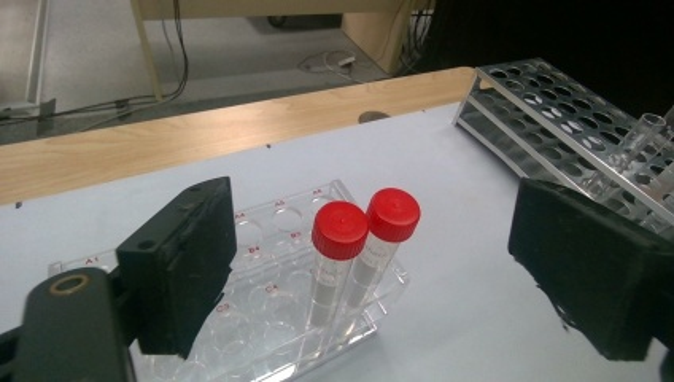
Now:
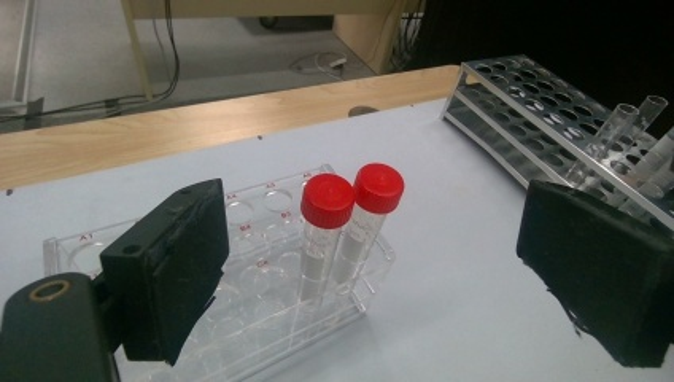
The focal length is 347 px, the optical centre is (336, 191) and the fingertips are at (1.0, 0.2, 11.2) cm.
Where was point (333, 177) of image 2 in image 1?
[345, 205]
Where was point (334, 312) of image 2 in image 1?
[345, 334]
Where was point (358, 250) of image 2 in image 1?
[371, 275]
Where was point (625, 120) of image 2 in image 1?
[650, 129]
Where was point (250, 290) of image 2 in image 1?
[259, 317]
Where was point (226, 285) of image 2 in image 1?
[234, 310]
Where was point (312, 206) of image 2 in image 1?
[323, 237]
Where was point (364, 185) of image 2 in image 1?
[378, 213]
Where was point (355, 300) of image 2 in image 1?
[367, 320]
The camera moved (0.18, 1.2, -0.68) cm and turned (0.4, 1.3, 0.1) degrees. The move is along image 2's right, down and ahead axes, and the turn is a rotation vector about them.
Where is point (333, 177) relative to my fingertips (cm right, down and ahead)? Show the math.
In image 1: (345, 205)
Lens distortion: small
Without the rotation = (345, 205) rotated by (-0.4, -1.3, -0.1) degrees = (337, 207)
Disparity in y = 207 - 177 = 30 px
Pixels from centre = 207 - 191 = 16 px
Depth = (focal length · move down - pixels from centre · move ahead) / disparity = (347 · 1.2 - 16 · (-0.68)) / 30 = (416.4 - (-10.88)) / 30 = 427.28 / 30 = 14.2 cm
Right of the camera = (x - centre x) · depth / focal length = (333 - 336) · 14.2 / 347 = -0.1 cm
Down from the camera = (y - centre y) · depth / focal length = (177 - 191) · 14.2 / 347 = -0.6 cm
From the fingertips = (right, down, depth) - fingertips = (-0.1, -0.6, 14.2) - (1.0, 0.2, 11.2) = (-1.1, -0.8, 3.0) cm
Between the fingers? no
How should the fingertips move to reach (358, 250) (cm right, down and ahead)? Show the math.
In image 1: (371, 275)
Lens distortion: small
Without the rotation = (371, 275) rotated by (-0.4, -1.3, -0.1) degrees = (363, 277)
Disparity in y = 277 - 250 = 27 px
Pixels from centre = 277 - 191 = 86 px
Depth = (focal length · move down - pixels from centre · move ahead) / disparity = (347 · 1.2 - 86 · (-0.68)) / 27 = (416.4 - (-58.48)) / 27 = 474.88 / 27 = 17.6 cm
Right of the camera = (x - centre x) · depth / focal length = (358 - 336) · 17.6 / 347 = 1.1 cm
Down from the camera = (y - centre y) · depth / focal length = (250 - 191) · 17.6 / 347 = 3.0 cm
From the fingertips = (right, down, depth) - fingertips = (1.1, 3.0, 17.6) - (1.0, 0.2, 11.2) = (0.1, 2.8, 6.4) cm
Between the fingers? no
